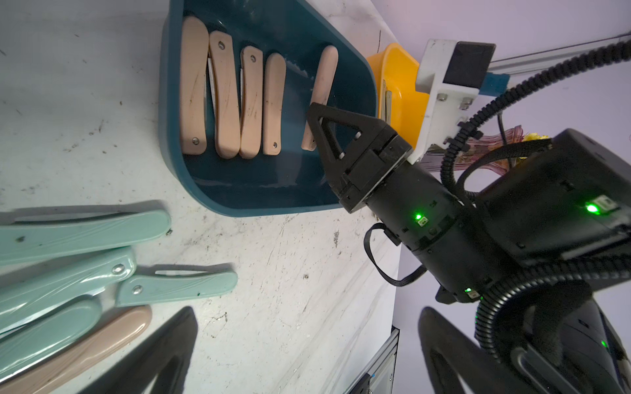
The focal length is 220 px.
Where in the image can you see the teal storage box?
(266, 205)

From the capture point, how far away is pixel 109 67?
148mm

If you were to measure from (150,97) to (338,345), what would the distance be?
0.466 meters

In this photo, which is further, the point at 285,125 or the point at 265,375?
the point at 265,375

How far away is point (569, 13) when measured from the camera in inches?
15.62

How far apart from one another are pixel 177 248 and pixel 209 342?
105mm

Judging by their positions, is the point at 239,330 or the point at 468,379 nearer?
the point at 468,379

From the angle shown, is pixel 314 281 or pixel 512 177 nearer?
pixel 512 177

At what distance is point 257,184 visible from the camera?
0.244 metres

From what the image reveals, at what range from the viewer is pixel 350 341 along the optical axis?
1.541ft

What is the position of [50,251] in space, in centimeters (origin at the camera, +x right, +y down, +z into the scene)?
(-15.6, 3.2, 13.2)

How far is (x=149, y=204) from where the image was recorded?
174 mm

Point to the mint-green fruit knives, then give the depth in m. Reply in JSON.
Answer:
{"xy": [78, 231], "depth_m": 0.140}

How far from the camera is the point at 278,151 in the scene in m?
0.249

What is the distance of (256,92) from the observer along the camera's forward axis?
21.8 cm

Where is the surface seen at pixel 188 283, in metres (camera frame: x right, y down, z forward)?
(-0.108, 0.074, 0.196)

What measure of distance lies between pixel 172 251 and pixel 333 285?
277mm

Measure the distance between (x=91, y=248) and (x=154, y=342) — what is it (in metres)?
0.119

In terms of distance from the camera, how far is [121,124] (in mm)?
156
